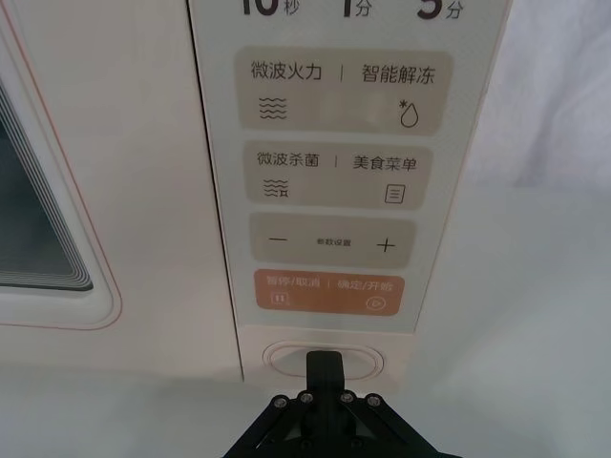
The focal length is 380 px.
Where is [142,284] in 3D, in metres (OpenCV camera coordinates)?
(-0.068, 0.022, 0.157)

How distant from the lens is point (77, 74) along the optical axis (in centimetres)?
10.6

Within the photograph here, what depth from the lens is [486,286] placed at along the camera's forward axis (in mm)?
277

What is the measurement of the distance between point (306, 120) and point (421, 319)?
0.315ft

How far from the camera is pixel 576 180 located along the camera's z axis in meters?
0.461

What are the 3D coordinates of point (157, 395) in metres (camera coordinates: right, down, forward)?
(-0.081, 0.090, 0.205)

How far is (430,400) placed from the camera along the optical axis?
207mm

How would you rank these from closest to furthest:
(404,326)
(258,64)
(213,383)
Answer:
1. (258,64)
2. (404,326)
3. (213,383)

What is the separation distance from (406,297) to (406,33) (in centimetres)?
9.5

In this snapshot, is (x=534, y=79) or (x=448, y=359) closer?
(x=448, y=359)

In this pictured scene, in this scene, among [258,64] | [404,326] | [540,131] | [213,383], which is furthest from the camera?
[540,131]

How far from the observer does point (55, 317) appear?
0.177 m

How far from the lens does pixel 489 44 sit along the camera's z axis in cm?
9.4

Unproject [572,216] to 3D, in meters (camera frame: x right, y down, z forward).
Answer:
(0.251, -0.014, 0.350)

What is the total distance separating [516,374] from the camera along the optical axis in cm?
22.0

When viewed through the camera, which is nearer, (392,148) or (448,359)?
(392,148)

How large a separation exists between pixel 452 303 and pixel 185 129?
22.0 centimetres

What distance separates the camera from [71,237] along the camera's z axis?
14.8 cm

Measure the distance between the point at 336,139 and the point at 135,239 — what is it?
85 mm

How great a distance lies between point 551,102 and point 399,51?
16.42 inches

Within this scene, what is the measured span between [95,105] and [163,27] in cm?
3.3

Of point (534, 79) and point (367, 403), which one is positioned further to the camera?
point (534, 79)

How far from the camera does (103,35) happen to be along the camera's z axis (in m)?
0.099
